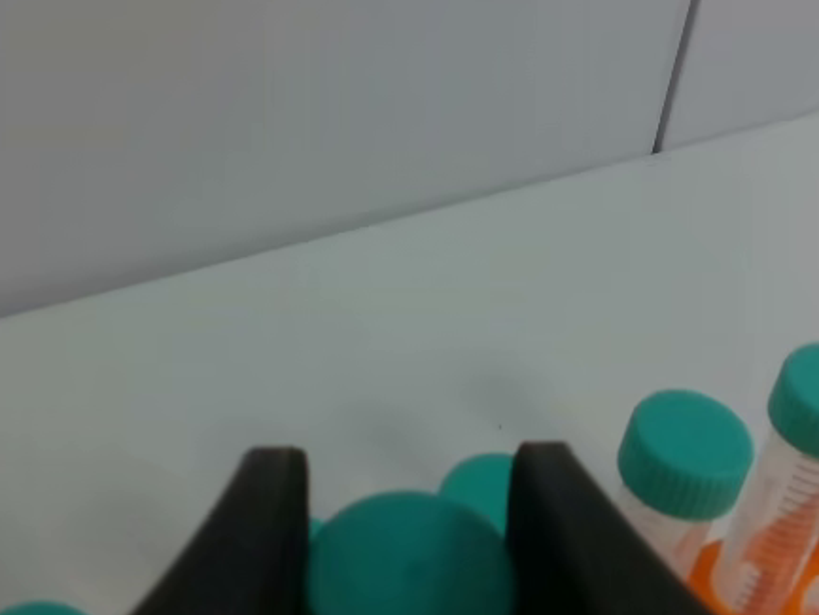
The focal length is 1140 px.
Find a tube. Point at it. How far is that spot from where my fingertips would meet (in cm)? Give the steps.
Where the fingertips would meet: pixel (411, 529), depth ≈ 12.4 cm
Tube: pixel (407, 593), depth ≈ 10.4 cm
Ahead = object depth − fingertip depth = 10.4 − 12.4 = -2.0 cm
Right of the fingertips ≈ -0.1 cm
Down from the fingertips ≈ 0.1 cm
Total distance = √(ahead² + right² + down²) = √((-2.0)² + (-0.1)² + 0.1²) = 2.0 cm
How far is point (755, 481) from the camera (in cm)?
24.0
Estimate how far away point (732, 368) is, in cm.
39.8
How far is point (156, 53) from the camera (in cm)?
36.2
